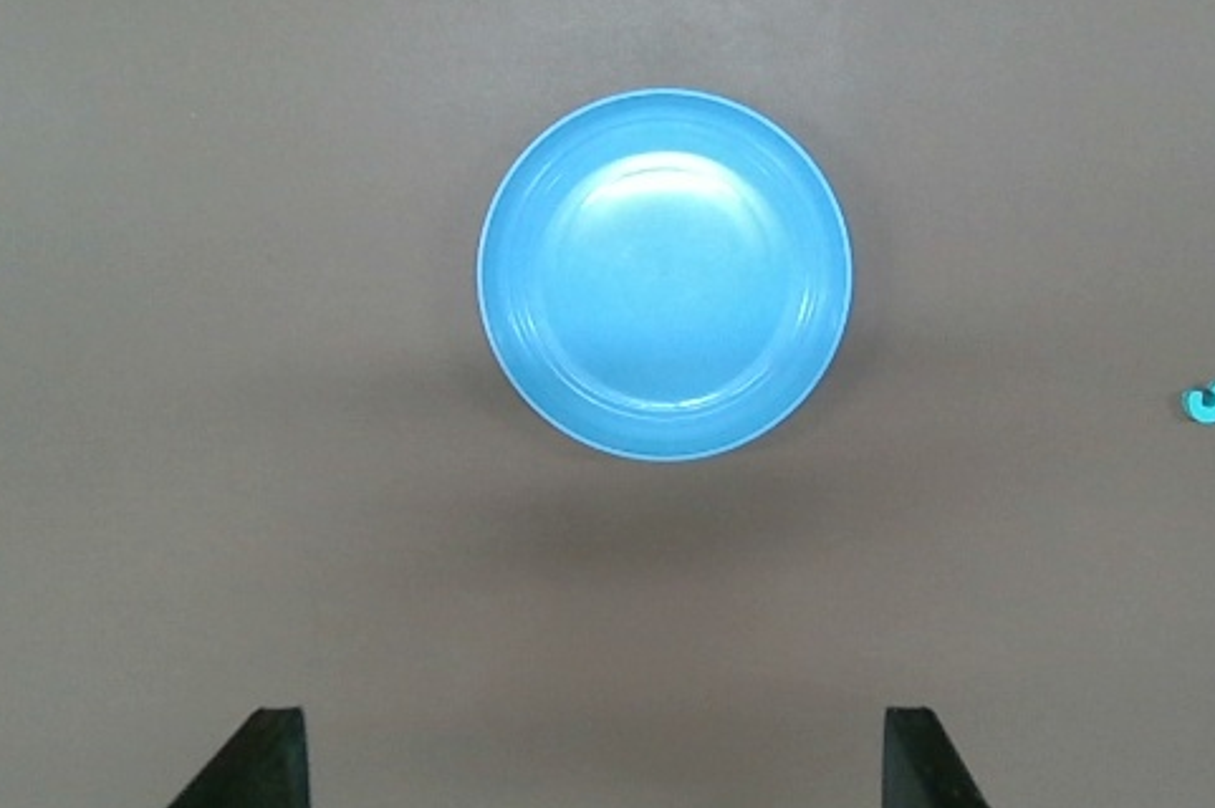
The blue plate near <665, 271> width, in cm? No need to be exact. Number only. 20
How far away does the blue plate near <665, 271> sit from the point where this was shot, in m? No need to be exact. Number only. 0.54
